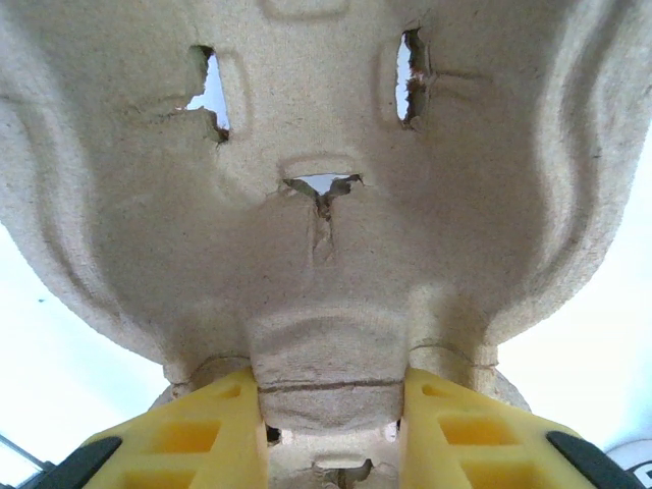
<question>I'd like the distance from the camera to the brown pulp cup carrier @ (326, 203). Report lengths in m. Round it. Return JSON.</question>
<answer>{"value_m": 0.09}</answer>
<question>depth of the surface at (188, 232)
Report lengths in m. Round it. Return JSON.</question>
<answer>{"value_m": 0.09}</answer>
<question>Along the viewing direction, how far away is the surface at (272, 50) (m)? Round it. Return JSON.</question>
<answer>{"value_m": 0.08}</answer>
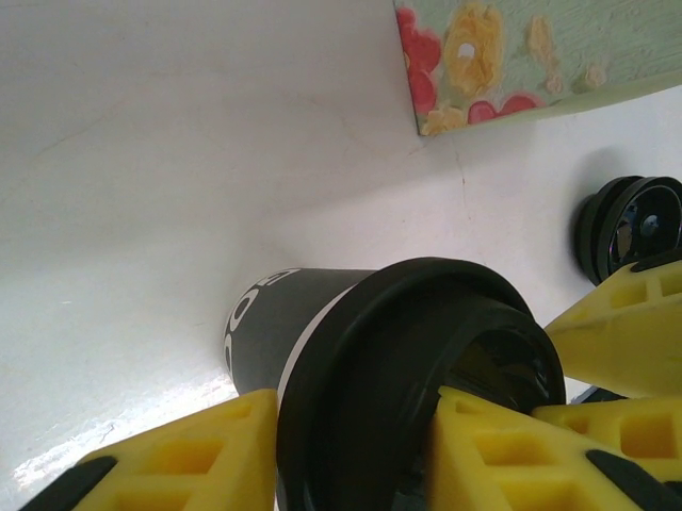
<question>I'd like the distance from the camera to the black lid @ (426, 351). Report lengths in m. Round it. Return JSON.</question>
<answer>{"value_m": 0.09}</answer>
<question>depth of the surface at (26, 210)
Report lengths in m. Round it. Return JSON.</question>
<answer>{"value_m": 0.15}</answer>
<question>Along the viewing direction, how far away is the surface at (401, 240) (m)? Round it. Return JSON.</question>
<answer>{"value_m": 0.23}</answer>
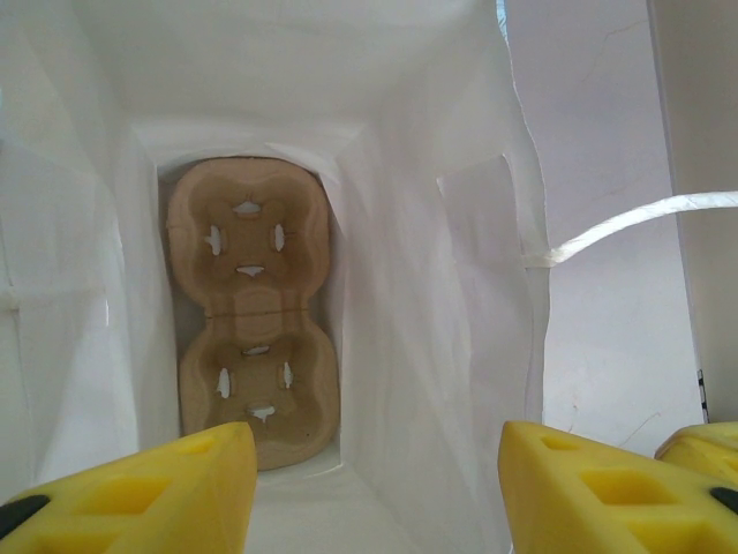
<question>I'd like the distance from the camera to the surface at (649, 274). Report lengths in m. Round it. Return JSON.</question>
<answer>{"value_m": 0.50}</answer>
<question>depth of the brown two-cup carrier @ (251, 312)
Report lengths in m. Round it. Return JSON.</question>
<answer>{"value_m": 0.31}</answer>
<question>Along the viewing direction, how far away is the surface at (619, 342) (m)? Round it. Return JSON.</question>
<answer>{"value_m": 0.49}</answer>
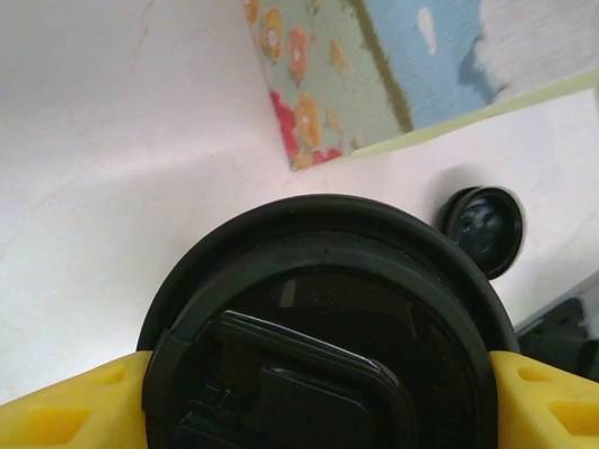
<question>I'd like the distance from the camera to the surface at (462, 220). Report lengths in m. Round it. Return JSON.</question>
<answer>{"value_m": 0.41}</answer>
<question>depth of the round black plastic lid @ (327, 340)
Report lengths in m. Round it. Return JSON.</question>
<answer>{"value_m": 0.09}</answer>
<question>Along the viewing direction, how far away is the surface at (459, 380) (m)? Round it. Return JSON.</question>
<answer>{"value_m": 0.08}</answer>
